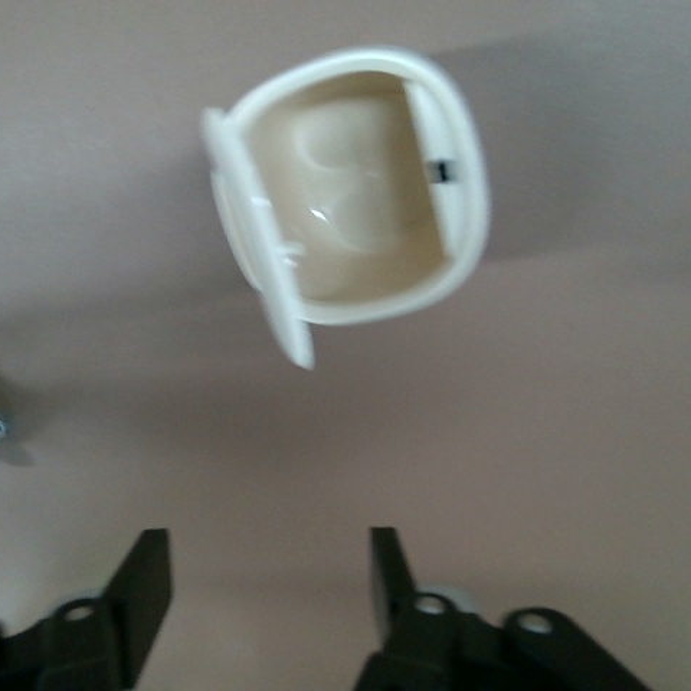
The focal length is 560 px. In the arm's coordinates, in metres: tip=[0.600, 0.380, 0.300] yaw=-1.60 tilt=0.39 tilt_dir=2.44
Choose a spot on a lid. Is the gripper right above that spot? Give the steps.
Lid: pixel (249, 216)
Spot straight below the gripper: (369, 314)
Gap right in the image ≈ -0.061 m
Gap up in the image ≈ 0.054 m
Image right, in the arm's axes = (cos(yaw), sin(yaw)) = (cos(-1.60), sin(-1.60)) = (-0.029, -1.000)
Image up, in the arm's axes = (-sin(yaw), cos(yaw)) = (1.000, -0.029)
Move = gap right · image right + gap up · image up = -0.061 · (-0.029, -1.000) + 0.054 · (1.000, -0.029) = (0.056, 0.059) m
Goal = tip + move = (0.600, 0.380) + (0.056, 0.059) = (0.656, 0.439) m
Distance to move = √(0.056² + 0.059²) = 0.081 m
Lined up (within 0.02 m)? 0.081 ≥ 0.02, so no
